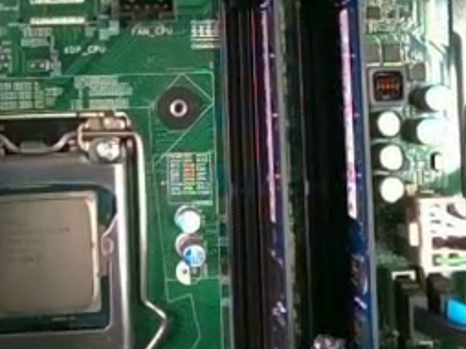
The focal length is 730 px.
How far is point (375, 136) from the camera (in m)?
0.201
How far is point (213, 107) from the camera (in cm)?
20.6
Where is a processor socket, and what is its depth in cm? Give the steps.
Location: (39, 265)
Endpoints: (39, 194), (44, 315)
Span in pixels = sqrt((44 - 39)**2 + (315 - 194)**2) = 121 px
Physical span ~ 3.2 cm
Depth = focal length * physical span / span in pixels = 730 * 3.2 / 121 = 19.3 cm
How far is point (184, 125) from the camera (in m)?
0.205
